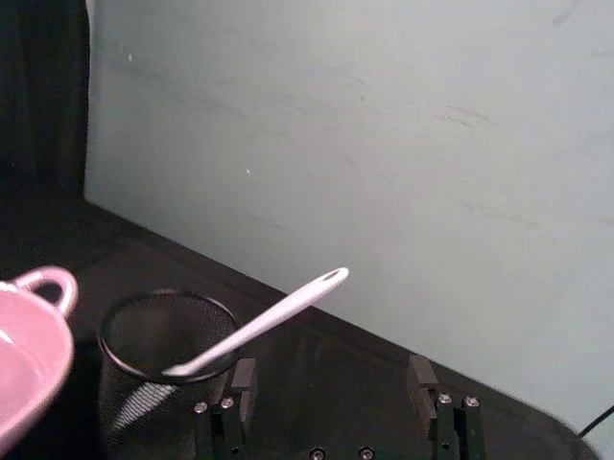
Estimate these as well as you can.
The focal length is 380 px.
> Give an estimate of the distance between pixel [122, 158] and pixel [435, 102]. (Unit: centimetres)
70.2 centimeters
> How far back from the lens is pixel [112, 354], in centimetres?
22.0 centimeters
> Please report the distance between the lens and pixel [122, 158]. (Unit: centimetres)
88.9 centimeters
